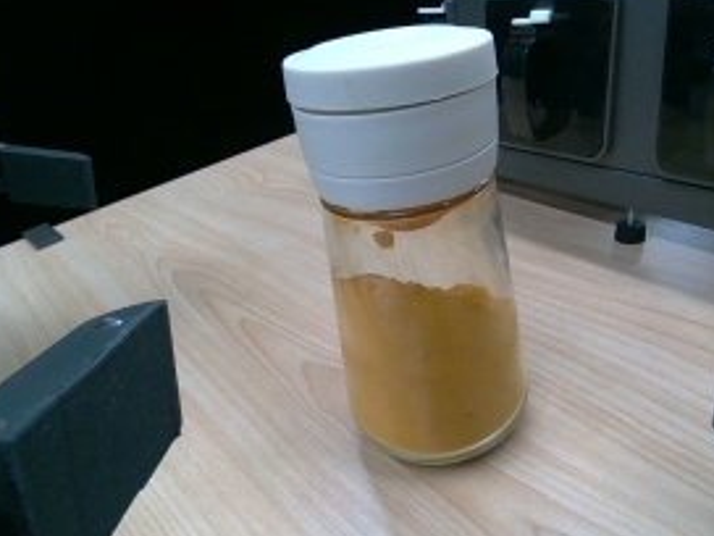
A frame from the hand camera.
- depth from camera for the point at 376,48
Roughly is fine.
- Somewhere near 6 inches.
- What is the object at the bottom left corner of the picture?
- It is a dark, blocky gripper finger.
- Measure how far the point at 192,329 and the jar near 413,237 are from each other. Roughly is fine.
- ~7 inches
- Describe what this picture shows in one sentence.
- A clear glass jar with a white top, partly filled with yellow-brown powder, stands on a light wood-grain surface with dark gripper parts at the left and dark grey equipment behind it.
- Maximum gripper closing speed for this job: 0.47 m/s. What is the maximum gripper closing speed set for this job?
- 0.47 m/s
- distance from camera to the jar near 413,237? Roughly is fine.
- Its depth is about 6 inches.
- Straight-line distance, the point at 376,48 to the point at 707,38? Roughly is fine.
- About 6 inches.
